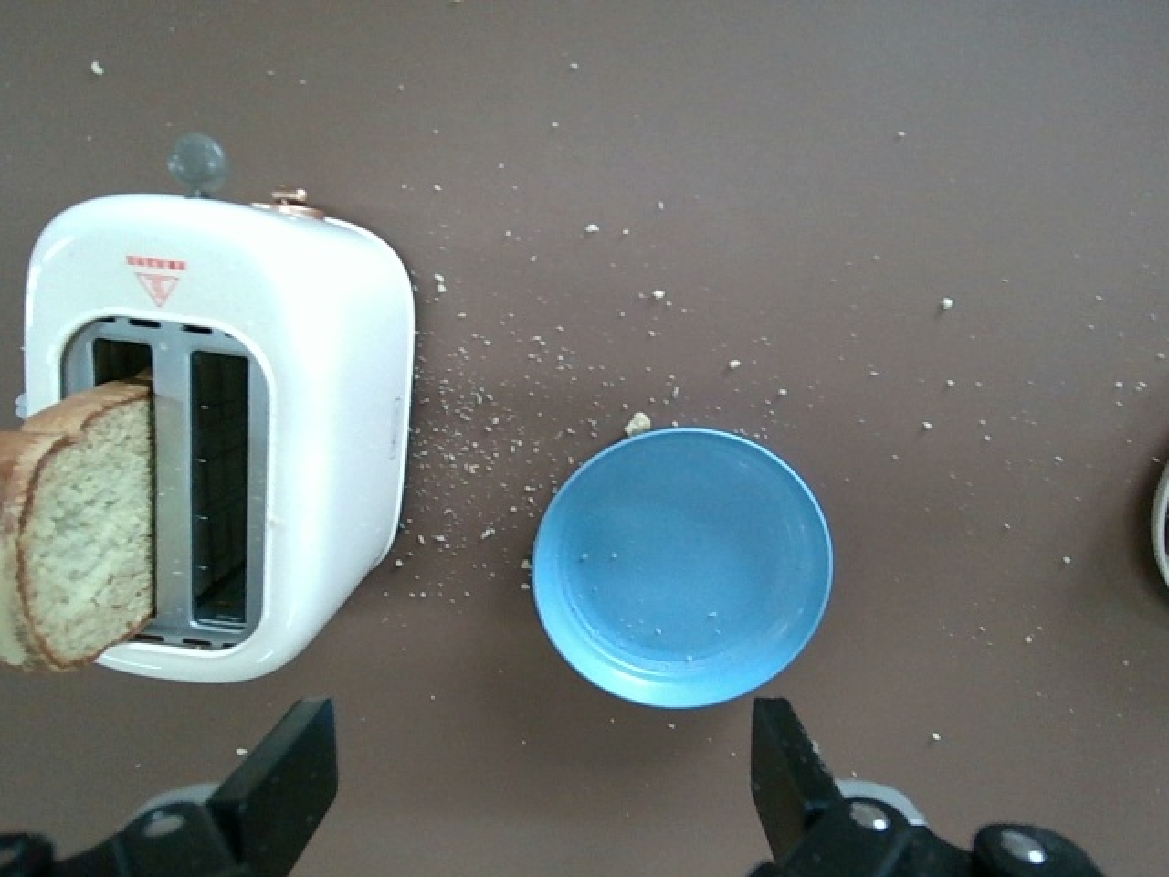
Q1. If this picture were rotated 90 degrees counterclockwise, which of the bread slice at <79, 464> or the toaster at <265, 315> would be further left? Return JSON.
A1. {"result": "the toaster"}

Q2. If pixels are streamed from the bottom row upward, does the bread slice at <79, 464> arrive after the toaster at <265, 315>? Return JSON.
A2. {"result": "no"}

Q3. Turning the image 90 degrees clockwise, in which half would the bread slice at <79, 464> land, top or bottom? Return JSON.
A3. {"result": "top"}

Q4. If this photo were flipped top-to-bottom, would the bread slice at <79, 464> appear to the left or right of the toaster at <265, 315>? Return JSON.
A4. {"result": "left"}

